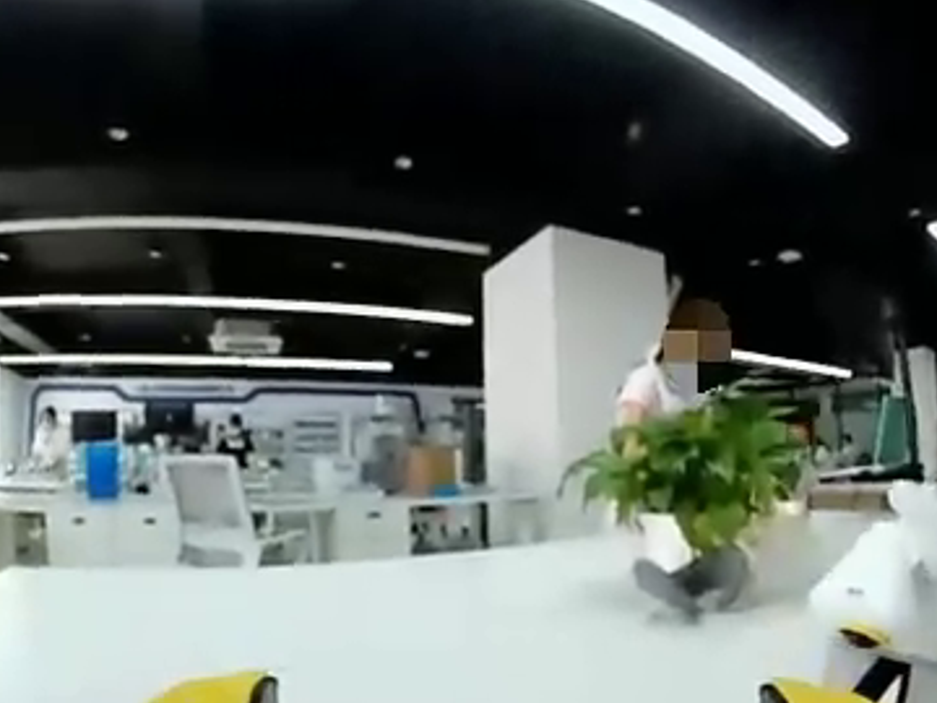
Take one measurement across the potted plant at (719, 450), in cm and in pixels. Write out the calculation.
Physical span ≈ 30.4 cm
Endpoints: (643, 538), (767, 397)
Span in pixels = √((767 − 643)² + (538 − 397)²) = 188 px
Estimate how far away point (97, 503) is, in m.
2.216
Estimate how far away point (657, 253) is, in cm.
372.0
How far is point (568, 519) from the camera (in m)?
2.956
